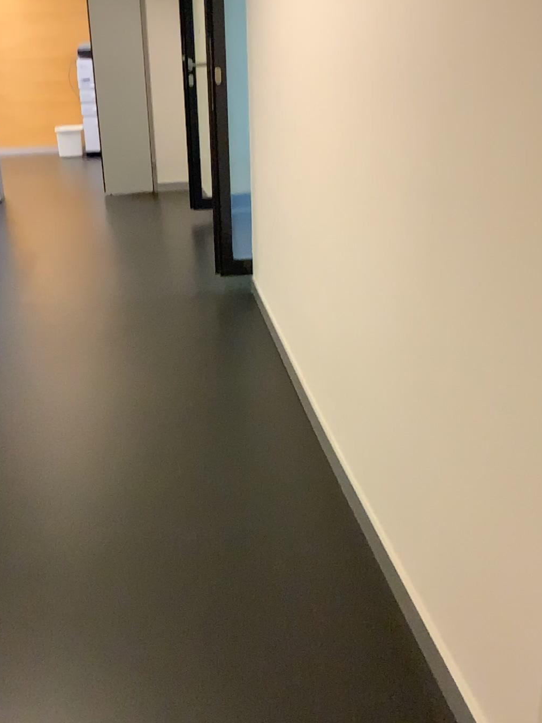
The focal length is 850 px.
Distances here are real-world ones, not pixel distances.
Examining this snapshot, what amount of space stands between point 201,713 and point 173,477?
39.7 inches

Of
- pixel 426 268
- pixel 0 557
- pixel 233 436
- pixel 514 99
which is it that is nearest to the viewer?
pixel 514 99

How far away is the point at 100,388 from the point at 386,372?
1.54 metres

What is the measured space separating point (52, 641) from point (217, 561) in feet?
1.57

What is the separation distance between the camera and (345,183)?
2321 millimetres

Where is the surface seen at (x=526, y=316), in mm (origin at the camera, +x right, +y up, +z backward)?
(374, 66, -1267)

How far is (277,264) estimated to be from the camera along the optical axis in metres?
3.49

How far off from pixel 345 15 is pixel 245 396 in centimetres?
145

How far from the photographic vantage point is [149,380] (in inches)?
132

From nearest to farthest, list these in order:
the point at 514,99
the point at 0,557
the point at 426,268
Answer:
the point at 514,99
the point at 426,268
the point at 0,557

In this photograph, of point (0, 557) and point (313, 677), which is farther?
point (0, 557)

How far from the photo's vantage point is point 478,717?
1.55 meters

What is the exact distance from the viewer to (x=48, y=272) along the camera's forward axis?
16.2ft

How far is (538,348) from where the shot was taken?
1234 mm

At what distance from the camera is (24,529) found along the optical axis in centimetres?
236

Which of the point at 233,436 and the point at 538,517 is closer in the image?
the point at 538,517

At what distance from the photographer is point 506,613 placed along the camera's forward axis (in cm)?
141

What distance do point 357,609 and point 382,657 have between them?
17cm

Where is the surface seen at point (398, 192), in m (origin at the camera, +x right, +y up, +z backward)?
(0.28, 0.37, -1.88)

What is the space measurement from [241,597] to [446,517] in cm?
62

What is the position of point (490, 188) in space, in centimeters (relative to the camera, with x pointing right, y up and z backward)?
(35, 28, -137)

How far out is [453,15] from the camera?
1.47 meters
